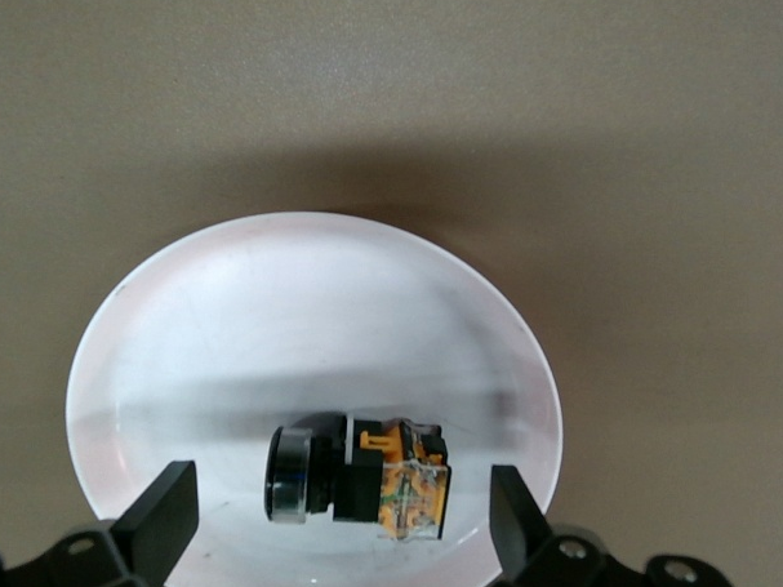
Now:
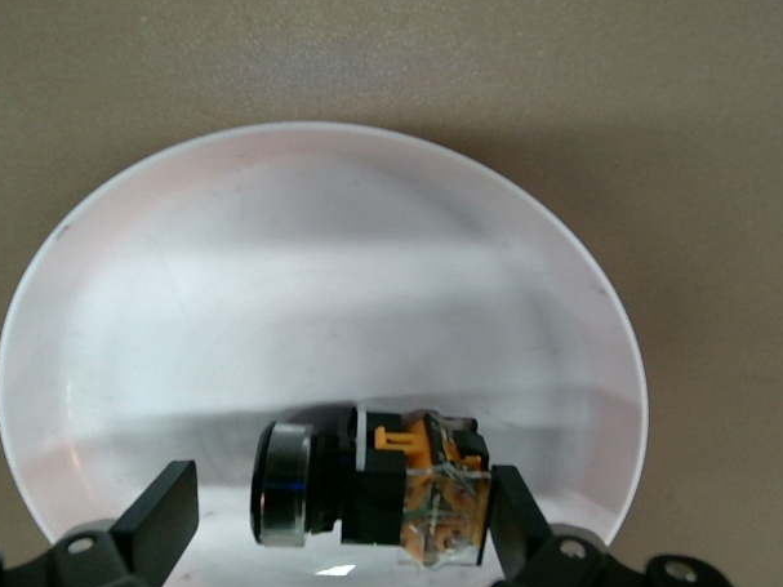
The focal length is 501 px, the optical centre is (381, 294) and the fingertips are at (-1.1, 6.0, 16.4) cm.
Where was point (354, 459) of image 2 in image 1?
[344, 456]
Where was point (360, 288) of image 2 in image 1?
[344, 325]
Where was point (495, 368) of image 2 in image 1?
[450, 385]
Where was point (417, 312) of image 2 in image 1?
[389, 343]
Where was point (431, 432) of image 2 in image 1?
[404, 436]
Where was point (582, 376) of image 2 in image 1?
[514, 389]
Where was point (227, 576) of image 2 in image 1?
[243, 550]
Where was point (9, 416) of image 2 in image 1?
[74, 424]
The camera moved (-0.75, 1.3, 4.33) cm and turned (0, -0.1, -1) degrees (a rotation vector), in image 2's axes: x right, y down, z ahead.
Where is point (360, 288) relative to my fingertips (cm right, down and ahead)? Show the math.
In image 1: (344, 325)
Lens distortion: small
With the camera's turn undone = (344, 325) rotated by (0, 0.1, 1) degrees = (344, 324)
Parallax in y = 324 - 288 = 36 px
Pixels from centre = 324 - 294 = 30 px
Depth = (focal length * move down - pixels from centre * move ahead) / parallax = (501 * 1.3 - 30 * 4.33) / 36 = (651.3 - 129.9) / 36 = 521.4 / 36 = 14.5 cm
Right of the camera = (x - centre x) * depth / focal length = (360 - 381) * 14.5 / 501 = -0.6 cm
Down from the camera = (y - centre y) * depth / focal length = (288 - 294) * 14.5 / 501 = -0.2 cm
Offset = (right, down, depth) - fingertips = (-0.6, -0.2, 14.5) - (-1.1, 6.0, 16.4) = (0.5, -6.2, -1.9) cm
Is that point where the fingertips would close? no
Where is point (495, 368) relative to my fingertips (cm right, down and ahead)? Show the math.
In image 1: (450, 385)
Lens distortion: small
With the camera's turn undone = (450, 385) rotated by (0, 0.1, 1) degrees = (449, 386)
Parallax in x = 449 - 495 = -46 px
Pixels from centre = 449 - 381 = 68 px
Depth = (focal length * move right - pixels from centre * move ahead) / parallax = (501 * (-0.75) - 68 * 4.33) / (-46) = (-375.75 - 294.44) / (-46) = -670.19 / (-46) = 14.6 cm
Right of the camera = (x - centre x) * depth / focal length = (495 - 381) * 14.6 / 501 = 3.3 cm
Down from the camera = (y - centre y) * depth / focal length = (368 - 294) * 14.6 / 501 = 2.2 cm
Offset = (right, down, depth) - fingertips = (3.3, 2.2, 14.6) - (-1.1, 6.0, 16.4) = (4.4, -3.8, -1.8) cm
Is that point where the fingertips would close? no
